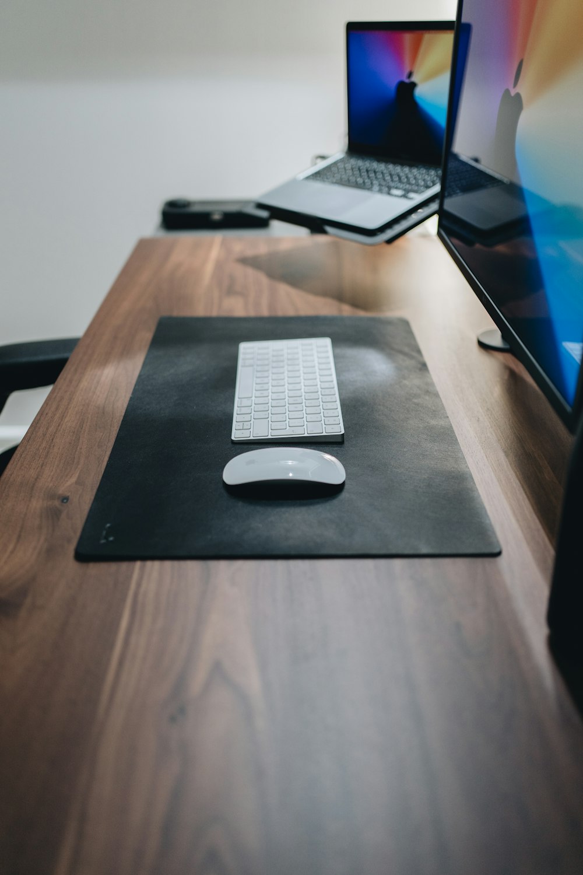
Q: Would the white wireless keyboard @ (287, 393) be farther from the viewpoint than the point at (391, 555)? (Y/N)
A: Y
Q: Measure the straight-line distance from the white wireless mouse @ (284, 467) to the white wireless keyboard @ (287, 393). Measure in millimetres. Just the number.
A: 155
Q: Need the closer of the laptop keyboard @ (378, 176) and the black desk mat to the camera.
A: black desk mat
Q: In this picture, how far from the camera is the point at (271, 700), in millimetres? Just the number.
A: 698
